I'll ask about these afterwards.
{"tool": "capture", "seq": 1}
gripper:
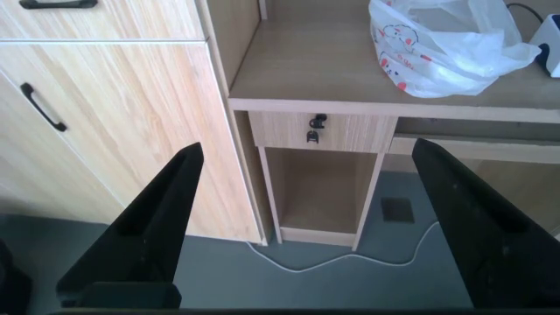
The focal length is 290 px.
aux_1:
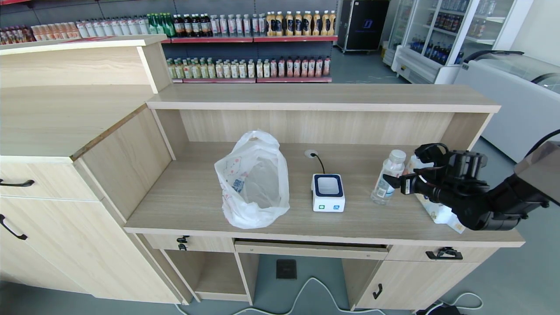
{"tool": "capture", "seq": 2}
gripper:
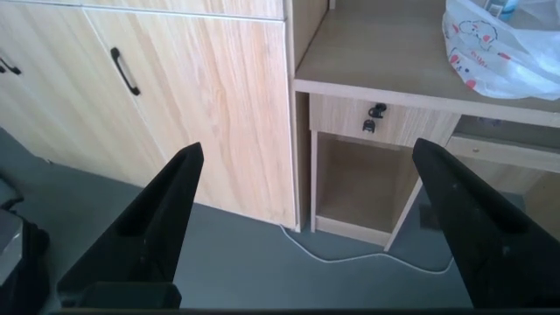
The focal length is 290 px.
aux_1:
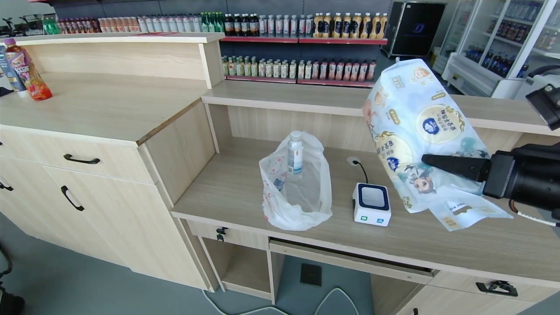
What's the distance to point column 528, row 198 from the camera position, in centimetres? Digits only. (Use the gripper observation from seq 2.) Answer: 98.9
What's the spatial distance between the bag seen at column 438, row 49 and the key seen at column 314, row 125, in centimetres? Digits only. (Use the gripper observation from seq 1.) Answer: 21.9
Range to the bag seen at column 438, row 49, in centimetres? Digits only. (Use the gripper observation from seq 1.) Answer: 41.3
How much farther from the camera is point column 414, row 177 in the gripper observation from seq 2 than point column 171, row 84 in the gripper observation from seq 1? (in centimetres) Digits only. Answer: 20.9
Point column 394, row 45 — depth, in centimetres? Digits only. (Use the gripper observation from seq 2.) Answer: 57.8
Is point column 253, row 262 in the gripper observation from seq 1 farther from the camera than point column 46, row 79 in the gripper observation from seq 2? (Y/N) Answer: Y.
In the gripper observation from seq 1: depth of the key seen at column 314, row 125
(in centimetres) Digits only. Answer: 52.1
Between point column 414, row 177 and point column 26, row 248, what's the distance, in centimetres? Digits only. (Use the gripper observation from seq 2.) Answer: 106.1
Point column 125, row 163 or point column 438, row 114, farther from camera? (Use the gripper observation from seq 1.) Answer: point column 125, row 163
